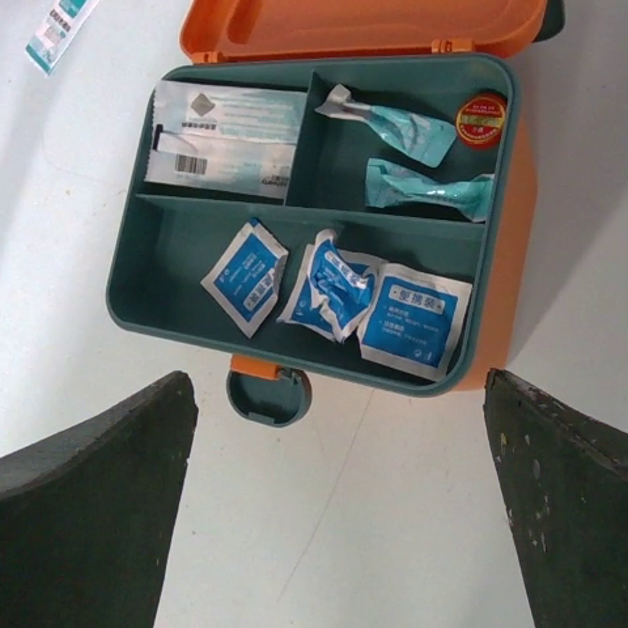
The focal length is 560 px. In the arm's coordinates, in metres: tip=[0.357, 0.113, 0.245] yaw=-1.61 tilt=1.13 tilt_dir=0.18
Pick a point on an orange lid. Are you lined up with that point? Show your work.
Orange lid: pixel (233, 29)
Going straight down, the gripper lands at: (436, 398)
Gap right in the image ~ -0.129 m
Gap up in the image ~ 0.236 m
Image right, in the arm's axes = (cos(yaw), sin(yaw)) = (cos(-1.61), sin(-1.61)) = (-0.039, -0.999)
Image up, in the arm's axes = (-sin(yaw), cos(yaw)) = (0.999, -0.039)
Move = gap right * image right + gap up * image up = -0.129 * (-0.039, -0.999) + 0.236 * (0.999, -0.039) = (0.241, 0.120) m
Goal = tip + move = (0.357, 0.113) + (0.241, 0.120) = (0.598, 0.233) m
Length of the move = sqrt(0.241**2 + 0.120**2) = 0.269 m
Lined up (within 0.02 m)? 0.269 >= 0.02, so no
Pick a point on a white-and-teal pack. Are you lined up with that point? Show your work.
White-and-teal pack: pixel (241, 280)
Going straight down, the gripper lands at: (436, 398)
Gap right in the image ~ -0.115 m
Gap up in the image ~ 0.070 m
Image right, in the arm's axes = (cos(yaw), sin(yaw)) = (cos(-1.61), sin(-1.61)) = (-0.039, -0.999)
Image up, in the arm's axes = (-sin(yaw), cos(yaw)) = (0.999, -0.039)
Move = gap right * image right + gap up * image up = -0.115 * (-0.039, -0.999) + 0.070 * (0.999, -0.039) = (0.074, 0.112) m
Goal = tip + move = (0.357, 0.113) + (0.074, 0.112) = (0.431, 0.225) m
Length of the move = sqrt(0.074**2 + 0.112**2) = 0.134 m
Lined up (within 0.02 m)? 0.134 >= 0.02, so no
